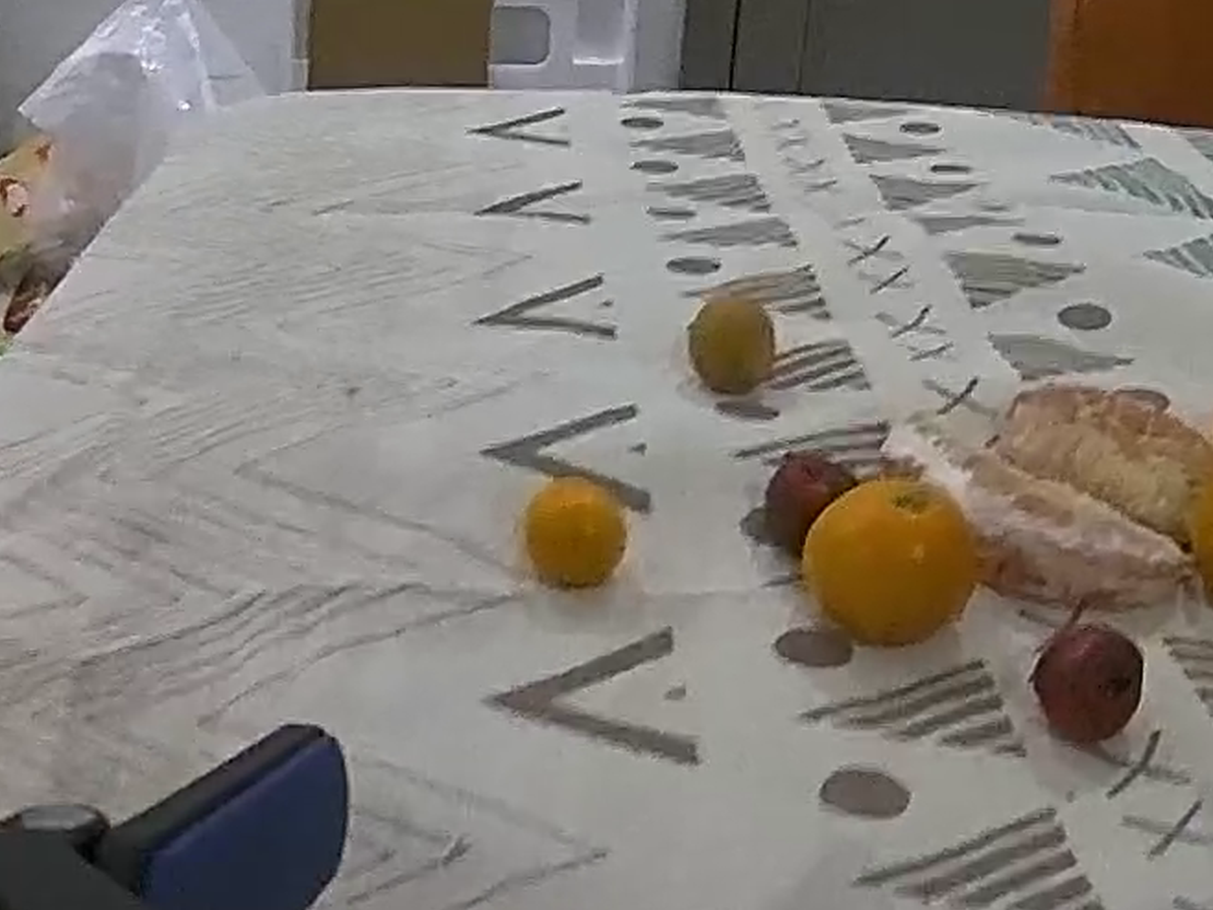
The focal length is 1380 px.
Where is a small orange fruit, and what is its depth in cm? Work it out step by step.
Location: (885, 559)
Edge pixels: (821, 608), (962, 514)
Apparent size = √((962 - 821)² + (608 - 514)²) = 169 px
Real size ≈ 3.8 cm
Distance from the camera = focal length × real size / apparent size = 1380 × 3.8 / 169 = 31.0 cm
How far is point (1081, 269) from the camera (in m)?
0.472
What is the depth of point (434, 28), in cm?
168.2
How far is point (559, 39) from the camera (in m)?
1.745
